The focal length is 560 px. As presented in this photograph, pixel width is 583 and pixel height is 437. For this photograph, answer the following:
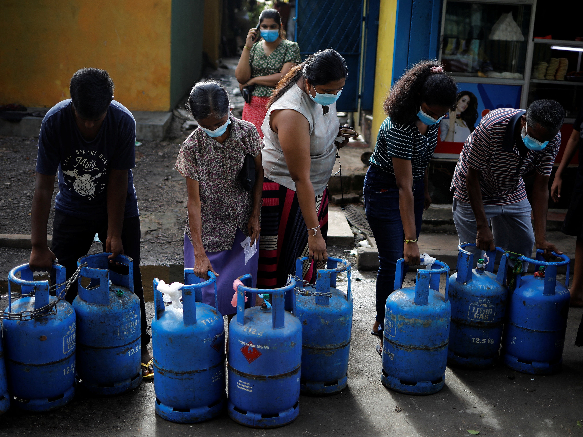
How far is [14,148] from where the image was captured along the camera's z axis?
7.68 metres

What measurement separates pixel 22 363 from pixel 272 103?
1.84 meters

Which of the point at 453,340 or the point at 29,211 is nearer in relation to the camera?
the point at 453,340

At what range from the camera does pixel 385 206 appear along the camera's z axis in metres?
3.46

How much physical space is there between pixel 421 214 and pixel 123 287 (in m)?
1.92

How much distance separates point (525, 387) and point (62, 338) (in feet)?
8.39

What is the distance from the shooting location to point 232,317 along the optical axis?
3018 millimetres

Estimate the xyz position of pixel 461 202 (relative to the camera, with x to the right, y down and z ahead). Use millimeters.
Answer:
(1150, -107, 3780)

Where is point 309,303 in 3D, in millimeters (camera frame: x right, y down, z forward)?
(99, 455, 2999)

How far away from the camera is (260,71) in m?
6.06

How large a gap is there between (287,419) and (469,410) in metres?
1.00

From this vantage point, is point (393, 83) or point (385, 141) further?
point (393, 83)

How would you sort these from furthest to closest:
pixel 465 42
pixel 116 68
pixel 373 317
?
pixel 116 68
pixel 465 42
pixel 373 317

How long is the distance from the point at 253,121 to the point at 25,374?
3.87 m

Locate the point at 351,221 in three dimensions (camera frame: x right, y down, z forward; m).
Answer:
(0.65, 0.03, 6.05)

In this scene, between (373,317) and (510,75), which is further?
(510,75)

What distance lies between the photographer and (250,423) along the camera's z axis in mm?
2772

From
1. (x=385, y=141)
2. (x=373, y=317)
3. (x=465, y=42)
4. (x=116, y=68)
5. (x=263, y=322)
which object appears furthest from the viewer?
(x=116, y=68)

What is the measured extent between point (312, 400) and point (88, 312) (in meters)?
1.28

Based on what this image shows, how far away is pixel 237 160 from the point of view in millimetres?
2972

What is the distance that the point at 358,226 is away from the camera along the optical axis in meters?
5.89

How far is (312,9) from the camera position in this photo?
25.6ft

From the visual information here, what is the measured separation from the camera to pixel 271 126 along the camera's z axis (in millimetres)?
3037
